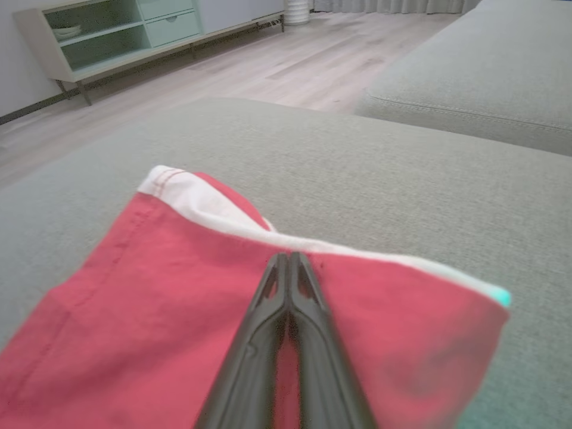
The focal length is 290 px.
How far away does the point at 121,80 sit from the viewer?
2105 millimetres

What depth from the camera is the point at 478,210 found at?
19.9 cm

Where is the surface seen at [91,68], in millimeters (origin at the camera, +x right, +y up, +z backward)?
(-1118, 841, -1716)

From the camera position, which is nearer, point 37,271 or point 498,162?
point 37,271

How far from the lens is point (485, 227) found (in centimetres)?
18.5

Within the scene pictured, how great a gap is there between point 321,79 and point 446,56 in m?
1.216

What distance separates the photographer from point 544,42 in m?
0.557

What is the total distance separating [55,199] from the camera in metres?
0.290

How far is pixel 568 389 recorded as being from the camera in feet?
0.363

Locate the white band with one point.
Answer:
[292, 242]

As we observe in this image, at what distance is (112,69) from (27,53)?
44.2 cm

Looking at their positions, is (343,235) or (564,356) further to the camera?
(343,235)

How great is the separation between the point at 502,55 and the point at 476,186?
1.475 feet

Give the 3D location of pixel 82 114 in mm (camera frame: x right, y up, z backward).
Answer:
(-1147, 566, -1671)

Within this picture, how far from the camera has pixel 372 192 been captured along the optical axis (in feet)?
0.748

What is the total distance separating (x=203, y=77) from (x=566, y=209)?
2086 mm

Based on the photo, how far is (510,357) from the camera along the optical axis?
0.124 meters

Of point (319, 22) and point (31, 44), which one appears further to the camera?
point (319, 22)
